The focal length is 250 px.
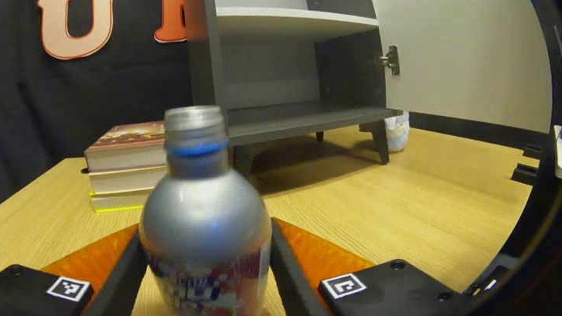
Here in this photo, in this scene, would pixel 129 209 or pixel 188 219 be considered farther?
pixel 129 209

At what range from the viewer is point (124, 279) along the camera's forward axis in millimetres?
85

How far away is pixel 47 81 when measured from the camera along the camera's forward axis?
20.25 inches

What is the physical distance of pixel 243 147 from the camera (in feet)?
1.34

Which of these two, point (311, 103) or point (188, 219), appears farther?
point (311, 103)

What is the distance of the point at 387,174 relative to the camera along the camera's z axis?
0.49 meters

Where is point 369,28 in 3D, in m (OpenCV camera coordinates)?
(0.210, -0.286, 0.436)

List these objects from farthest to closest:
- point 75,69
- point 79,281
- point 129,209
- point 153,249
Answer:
point 75,69 > point 129,209 > point 153,249 > point 79,281

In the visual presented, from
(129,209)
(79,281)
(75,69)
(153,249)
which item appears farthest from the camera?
(75,69)

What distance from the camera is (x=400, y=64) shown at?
420mm

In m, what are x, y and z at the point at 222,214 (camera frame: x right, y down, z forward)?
(-0.024, 0.028, 0.102)

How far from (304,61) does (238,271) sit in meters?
0.65

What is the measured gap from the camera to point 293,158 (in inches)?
24.08

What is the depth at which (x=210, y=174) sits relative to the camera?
0.10 m

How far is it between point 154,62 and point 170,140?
74.2 centimetres

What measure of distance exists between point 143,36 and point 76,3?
306 mm

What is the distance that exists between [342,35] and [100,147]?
58.4 centimetres

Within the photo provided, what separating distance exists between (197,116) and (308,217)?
309 millimetres

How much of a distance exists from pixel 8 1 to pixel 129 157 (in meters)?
0.93

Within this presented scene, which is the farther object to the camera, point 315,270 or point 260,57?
point 260,57

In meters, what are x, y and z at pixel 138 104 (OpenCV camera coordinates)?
(-0.456, -0.189, 0.685)

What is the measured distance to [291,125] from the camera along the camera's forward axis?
1.322 ft

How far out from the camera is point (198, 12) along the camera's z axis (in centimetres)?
33.6
